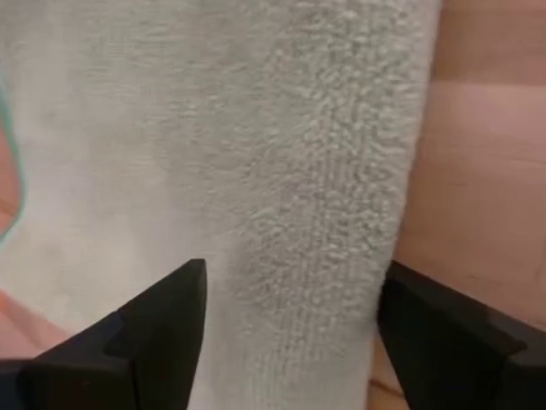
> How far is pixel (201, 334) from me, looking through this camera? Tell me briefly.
Pixel (201, 334) sits 9.6cm from the camera.
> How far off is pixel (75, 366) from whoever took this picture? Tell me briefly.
The range from the camera to pixel (75, 366) is 4.3cm.
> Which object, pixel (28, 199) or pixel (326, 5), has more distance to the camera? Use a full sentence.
When pixel (28, 199) and pixel (326, 5) are compared by camera distance, the farther is pixel (28, 199).
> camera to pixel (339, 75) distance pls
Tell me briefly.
The image puts pixel (339, 75) at a depth of 10.0cm.
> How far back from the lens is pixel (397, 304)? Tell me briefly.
From the viewpoint of this photo, pixel (397, 304) is 8.9cm away.
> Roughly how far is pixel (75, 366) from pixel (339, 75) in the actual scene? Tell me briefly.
The real-world distance between pixel (75, 366) and pixel (339, 75) is approximately 8.4cm.
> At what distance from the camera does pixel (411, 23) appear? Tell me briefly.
Pixel (411, 23) is at a depth of 9.0cm.
